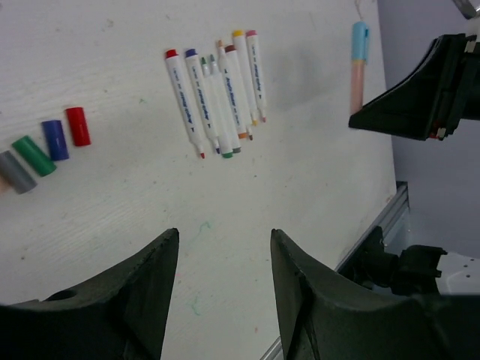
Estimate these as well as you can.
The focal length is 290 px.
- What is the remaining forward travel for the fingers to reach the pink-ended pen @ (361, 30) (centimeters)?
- approximately 25.1 cm
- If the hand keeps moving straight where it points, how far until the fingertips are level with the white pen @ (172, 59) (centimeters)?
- approximately 19.6 cm
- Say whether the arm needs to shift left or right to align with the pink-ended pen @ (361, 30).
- right
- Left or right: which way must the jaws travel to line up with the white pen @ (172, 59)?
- left
